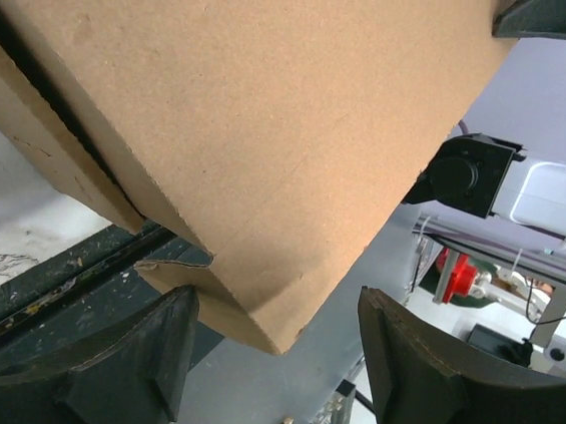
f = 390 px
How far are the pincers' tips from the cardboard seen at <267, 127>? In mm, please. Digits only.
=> 63
